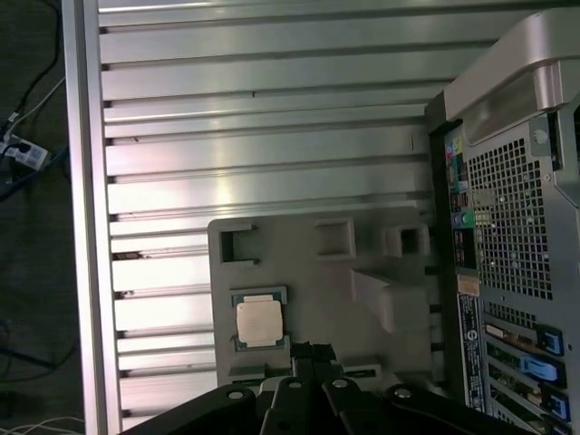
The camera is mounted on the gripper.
How much is the distance from the surface at column 40, row 147 to the surface at column 516, row 118?
A: 189.2 cm
B: 134.5 cm
B
Could you check which is nearer to the camera, the surface at column 547, row 62 or the surface at column 233, row 189?
A: the surface at column 547, row 62
B: the surface at column 233, row 189
A
Let me know the depth of the surface at column 472, row 89.
A: 27.5 cm
B: 14.9 cm
C: 50.7 cm
A
the camera and the surface at column 516, row 118 less than 20 cm apart?
A: No
B: Yes
A
Estimate depth: the surface at column 40, row 147.
A: 115.9 cm
B: 55.2 cm
A
how far apart the surface at column 117, row 305 and the surface at column 472, row 89
A: 37.8 cm
B: 75.6 cm
A
How far apart, point to point, are the surface at column 233, row 189 and the surface at column 238, row 24?
A: 138.7 cm
B: 17.6 cm
C: 35.0 cm
D: 69.7 cm
B
Checking: how far is the surface at column 238, row 24 from my camera right now?
A: 125.3 cm
B: 68.6 cm
C: 228.8 cm
D: 37.6 cm
D
